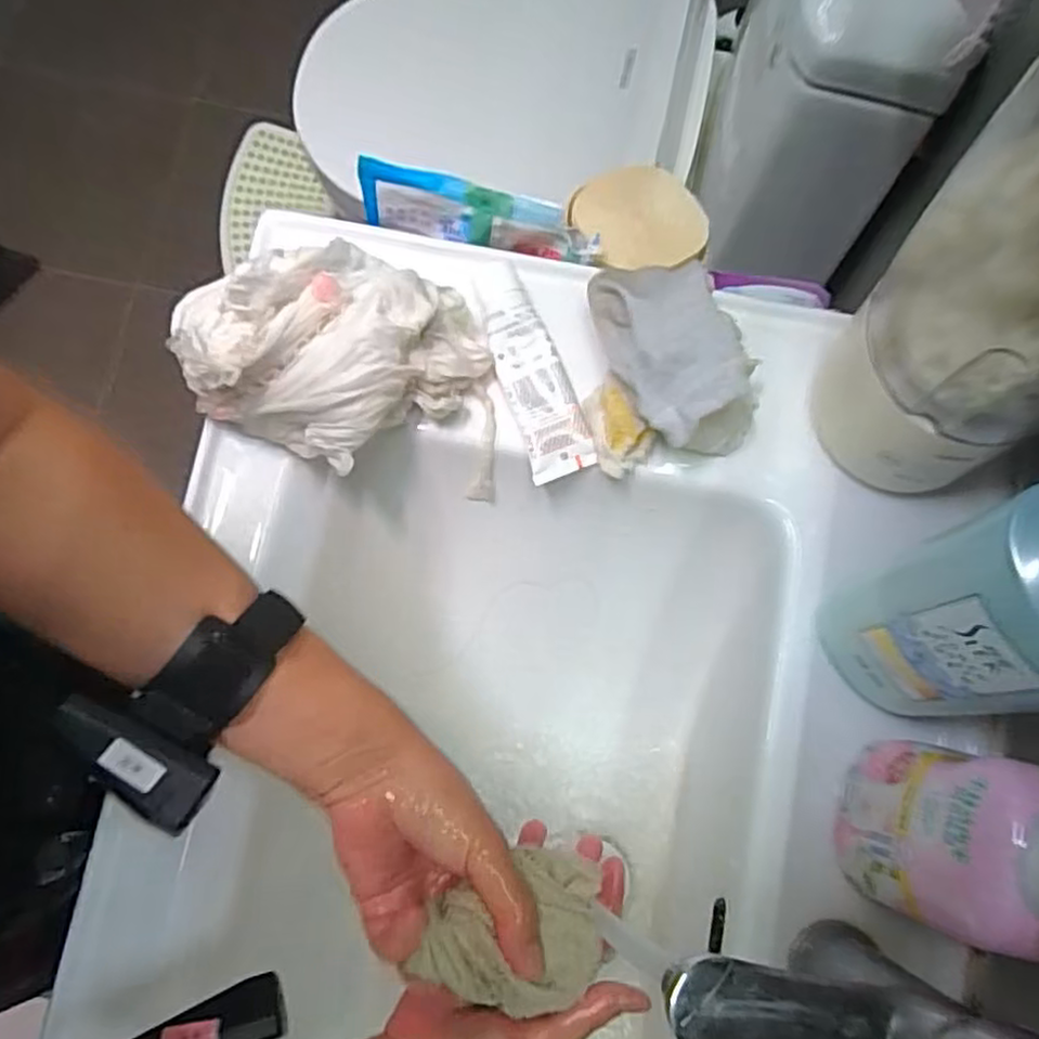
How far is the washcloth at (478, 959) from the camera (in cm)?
34.8
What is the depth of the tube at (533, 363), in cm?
45.9
